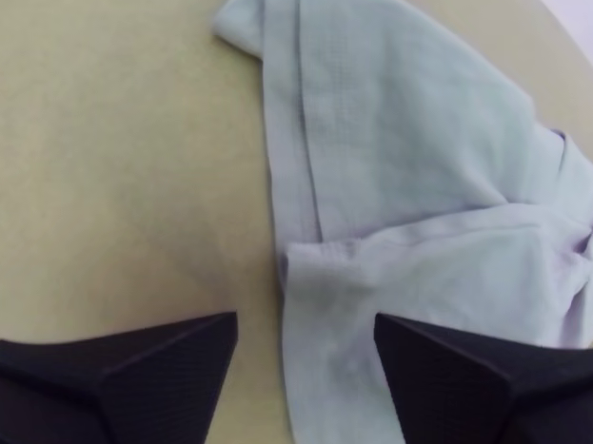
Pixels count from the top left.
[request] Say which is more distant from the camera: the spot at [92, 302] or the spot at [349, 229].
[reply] the spot at [349, 229]
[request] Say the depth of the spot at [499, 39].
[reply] 18.2 centimetres
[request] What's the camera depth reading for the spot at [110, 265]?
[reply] 10.2 centimetres
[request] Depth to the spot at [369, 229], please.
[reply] 12.6 centimetres
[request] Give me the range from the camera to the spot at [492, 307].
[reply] 13.3 centimetres
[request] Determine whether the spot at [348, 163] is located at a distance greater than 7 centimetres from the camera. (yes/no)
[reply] yes
